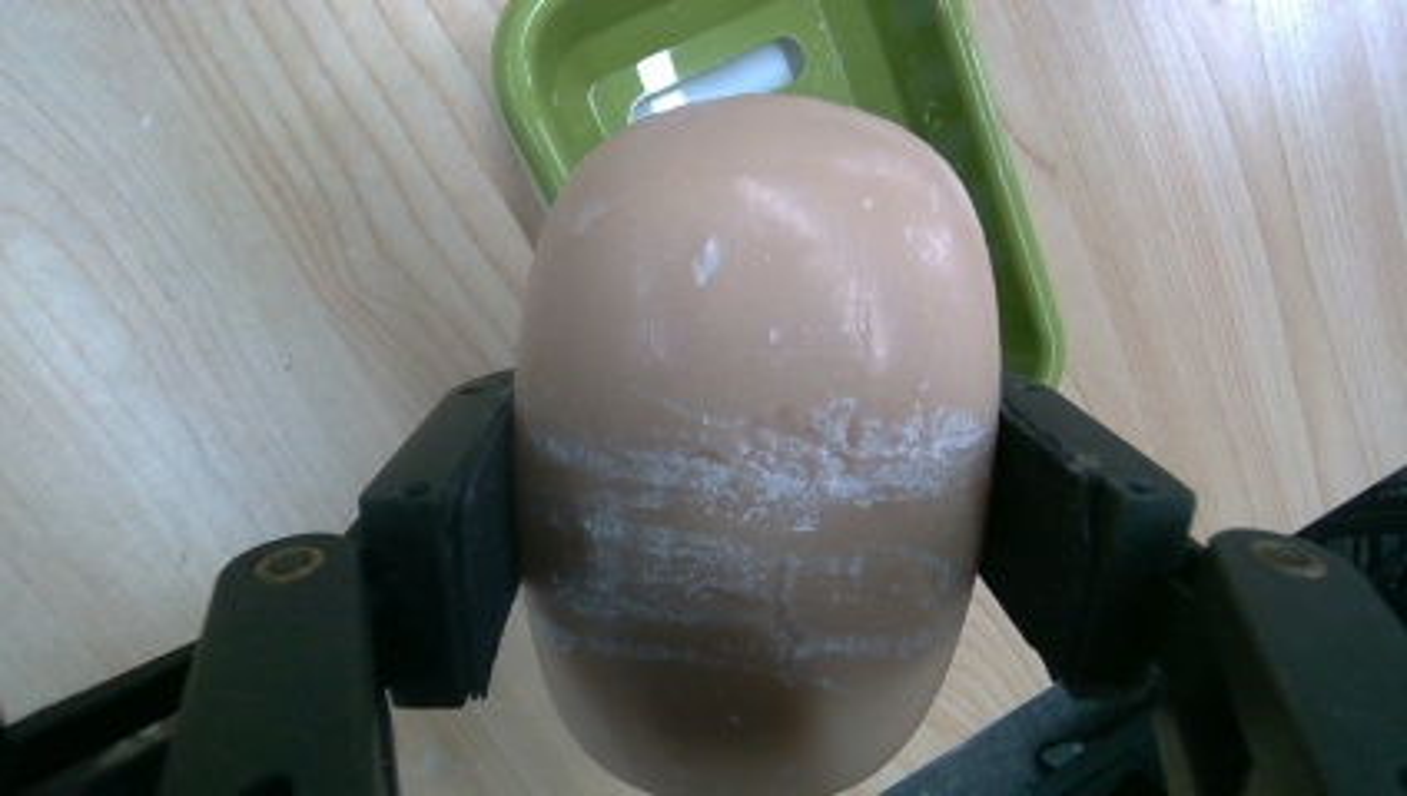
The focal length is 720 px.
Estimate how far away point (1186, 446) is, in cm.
22.5
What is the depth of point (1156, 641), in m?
0.073
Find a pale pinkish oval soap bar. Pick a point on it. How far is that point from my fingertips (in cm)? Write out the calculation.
Where the fingertips would meet: pixel (759, 439), depth ≈ 11.2 cm
Pale pinkish oval soap bar: pixel (754, 406), depth ≈ 7.3 cm
Ahead = object depth − fingertip depth = 7.3 − 11.2 = -3.9 cm
Right of the fingertips ≈ -0.4 cm
Down from the fingertips ≈ -0.6 cm
Distance = √(ahead² + right² + down²) = √((-3.9)² + (-0.4)² + (-0.6)²) = 4.0 cm
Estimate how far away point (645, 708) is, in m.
0.085
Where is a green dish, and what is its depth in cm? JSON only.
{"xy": [881, 54], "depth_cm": 16.7}
